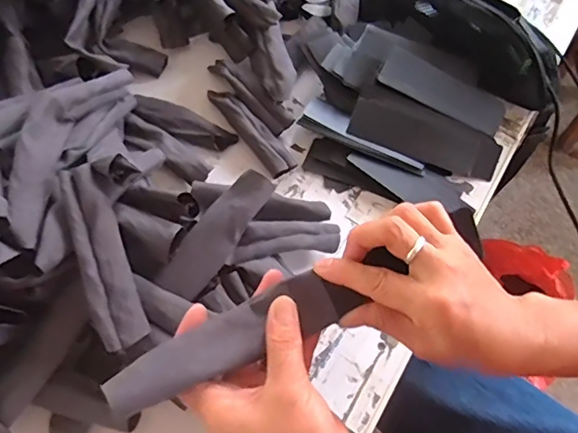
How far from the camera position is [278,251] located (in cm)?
51.0

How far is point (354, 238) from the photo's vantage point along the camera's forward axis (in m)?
0.342

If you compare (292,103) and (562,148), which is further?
(562,148)

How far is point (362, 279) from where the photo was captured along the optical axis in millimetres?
334

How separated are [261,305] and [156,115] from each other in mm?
336

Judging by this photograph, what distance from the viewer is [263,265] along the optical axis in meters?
0.497

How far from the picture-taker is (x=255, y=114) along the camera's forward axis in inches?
23.85

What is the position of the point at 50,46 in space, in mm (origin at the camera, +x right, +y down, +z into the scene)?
(-295, -217, 671)

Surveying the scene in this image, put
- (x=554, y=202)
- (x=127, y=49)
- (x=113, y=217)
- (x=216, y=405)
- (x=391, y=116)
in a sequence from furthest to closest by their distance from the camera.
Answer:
(x=554, y=202), (x=127, y=49), (x=391, y=116), (x=113, y=217), (x=216, y=405)

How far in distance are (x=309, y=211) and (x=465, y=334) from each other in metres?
0.257

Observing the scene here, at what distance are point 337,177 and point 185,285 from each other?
8.18 inches

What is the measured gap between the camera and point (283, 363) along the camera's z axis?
32.6 cm

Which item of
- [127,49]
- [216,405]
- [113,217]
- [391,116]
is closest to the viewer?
[216,405]

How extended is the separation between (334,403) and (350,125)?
11.45 inches

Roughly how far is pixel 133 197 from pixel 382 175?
10.19 inches

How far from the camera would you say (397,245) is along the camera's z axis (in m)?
0.325

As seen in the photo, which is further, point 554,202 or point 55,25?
point 554,202

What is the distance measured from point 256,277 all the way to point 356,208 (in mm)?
144

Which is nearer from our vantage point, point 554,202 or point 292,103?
point 292,103

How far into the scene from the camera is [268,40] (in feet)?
1.992

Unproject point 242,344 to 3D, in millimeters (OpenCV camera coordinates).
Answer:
(-27, 80, 351)

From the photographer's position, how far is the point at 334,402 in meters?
0.497

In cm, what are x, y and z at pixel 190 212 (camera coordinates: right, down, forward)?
(-8.5, -0.6, 47.9)
